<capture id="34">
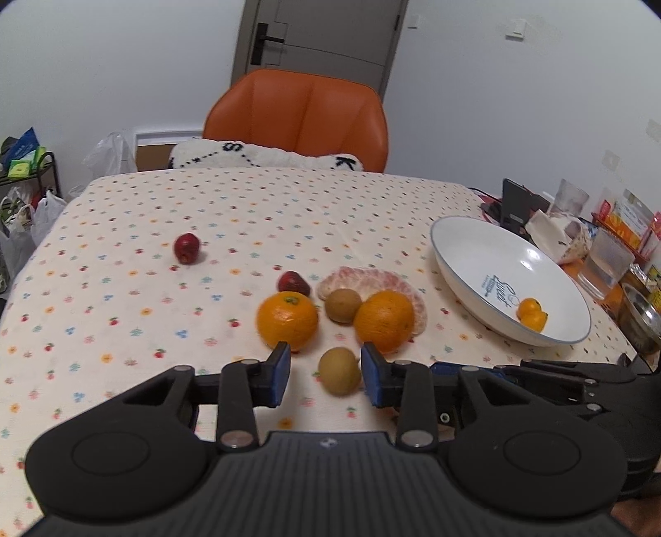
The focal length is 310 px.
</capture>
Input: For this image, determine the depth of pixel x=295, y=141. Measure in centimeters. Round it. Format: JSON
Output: {"answer_cm": 77}
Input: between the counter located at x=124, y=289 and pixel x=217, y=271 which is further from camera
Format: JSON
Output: {"answer": "pixel x=217, y=271"}
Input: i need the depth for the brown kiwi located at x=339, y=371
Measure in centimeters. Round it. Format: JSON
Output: {"answer_cm": 17}
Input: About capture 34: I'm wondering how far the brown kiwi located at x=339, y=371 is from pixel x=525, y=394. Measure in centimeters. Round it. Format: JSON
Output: {"answer_cm": 11}
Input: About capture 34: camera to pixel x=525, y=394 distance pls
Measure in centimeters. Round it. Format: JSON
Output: {"answer_cm": 7}
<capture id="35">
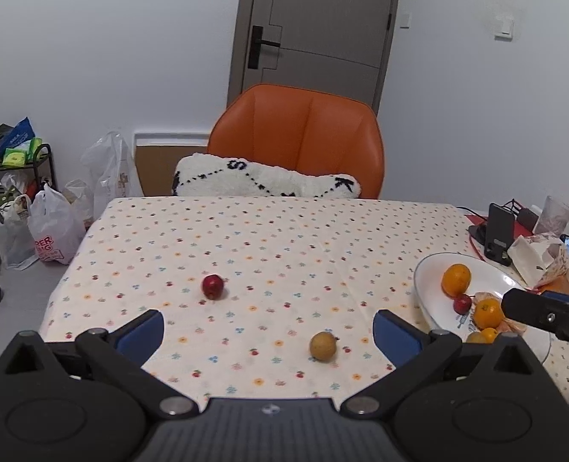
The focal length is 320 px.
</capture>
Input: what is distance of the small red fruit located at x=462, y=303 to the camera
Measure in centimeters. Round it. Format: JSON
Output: {"answer_cm": 34}
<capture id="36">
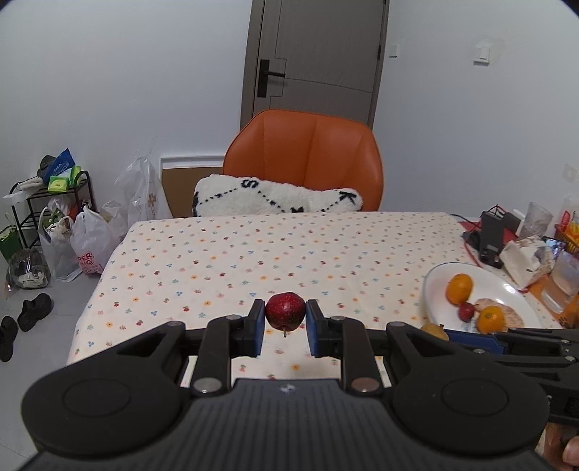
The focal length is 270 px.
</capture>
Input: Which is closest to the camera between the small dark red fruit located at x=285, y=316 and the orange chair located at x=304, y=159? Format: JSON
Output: {"answer": "small dark red fruit"}
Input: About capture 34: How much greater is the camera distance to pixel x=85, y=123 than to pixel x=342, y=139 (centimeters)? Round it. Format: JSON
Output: {"answer_cm": 34}
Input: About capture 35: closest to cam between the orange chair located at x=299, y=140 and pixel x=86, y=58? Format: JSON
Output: {"answer": "orange chair located at x=299, y=140"}
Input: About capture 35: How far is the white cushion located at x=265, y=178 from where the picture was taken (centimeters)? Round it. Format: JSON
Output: {"answer_cm": 79}
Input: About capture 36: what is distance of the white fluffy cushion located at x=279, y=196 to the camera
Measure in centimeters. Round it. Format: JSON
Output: {"answer_cm": 73}
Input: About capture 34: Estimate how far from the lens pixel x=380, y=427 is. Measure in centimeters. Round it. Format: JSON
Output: {"answer_cm": 16}
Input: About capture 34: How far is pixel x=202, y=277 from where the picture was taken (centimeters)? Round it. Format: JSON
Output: {"answer_cm": 23}
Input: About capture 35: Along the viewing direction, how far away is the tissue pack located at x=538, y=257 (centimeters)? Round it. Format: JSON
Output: {"answer_cm": 41}
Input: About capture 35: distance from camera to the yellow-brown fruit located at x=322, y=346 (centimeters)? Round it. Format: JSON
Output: {"answer_cm": 27}
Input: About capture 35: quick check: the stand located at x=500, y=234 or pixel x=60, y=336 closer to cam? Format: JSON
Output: {"answer": "pixel x=60, y=336"}
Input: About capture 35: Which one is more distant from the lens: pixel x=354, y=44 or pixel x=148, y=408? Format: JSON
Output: {"answer": "pixel x=354, y=44"}
